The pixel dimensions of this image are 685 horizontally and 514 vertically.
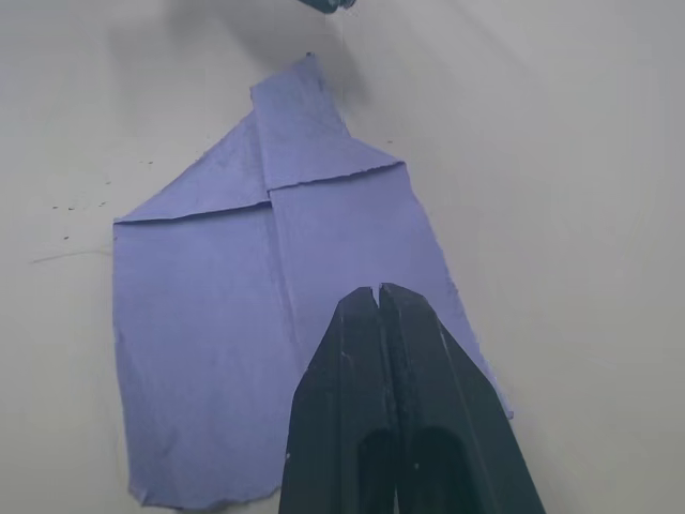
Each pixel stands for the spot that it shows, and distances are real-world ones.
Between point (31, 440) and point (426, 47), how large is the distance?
0.598ft

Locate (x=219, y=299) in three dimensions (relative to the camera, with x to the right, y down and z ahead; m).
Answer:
(-0.030, 0.011, 0.103)

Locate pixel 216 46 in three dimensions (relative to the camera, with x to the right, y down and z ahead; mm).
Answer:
(-48, -79, 158)

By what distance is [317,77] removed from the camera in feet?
0.502

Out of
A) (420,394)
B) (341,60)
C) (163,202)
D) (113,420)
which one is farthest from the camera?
(341,60)

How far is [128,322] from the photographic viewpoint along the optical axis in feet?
0.313

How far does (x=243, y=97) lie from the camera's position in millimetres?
144

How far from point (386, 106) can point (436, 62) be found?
3.7 centimetres

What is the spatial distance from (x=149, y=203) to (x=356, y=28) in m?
0.118

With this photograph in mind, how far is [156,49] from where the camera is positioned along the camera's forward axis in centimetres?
15.3

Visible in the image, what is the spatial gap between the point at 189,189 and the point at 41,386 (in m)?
0.061

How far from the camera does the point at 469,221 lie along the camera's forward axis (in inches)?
5.02

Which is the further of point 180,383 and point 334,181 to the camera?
point 334,181

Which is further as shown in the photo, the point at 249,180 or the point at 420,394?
the point at 249,180

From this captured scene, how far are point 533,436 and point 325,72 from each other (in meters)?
0.135

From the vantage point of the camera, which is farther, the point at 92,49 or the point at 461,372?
the point at 92,49

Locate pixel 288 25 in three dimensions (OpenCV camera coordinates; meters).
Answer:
(-0.022, -0.093, 0.169)

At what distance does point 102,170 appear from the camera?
12.3 centimetres

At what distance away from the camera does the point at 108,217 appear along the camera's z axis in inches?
4.51

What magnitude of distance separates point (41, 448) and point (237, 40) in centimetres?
14.6

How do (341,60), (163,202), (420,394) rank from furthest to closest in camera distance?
1. (341,60)
2. (163,202)
3. (420,394)

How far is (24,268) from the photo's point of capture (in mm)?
103

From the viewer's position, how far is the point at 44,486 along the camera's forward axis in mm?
80
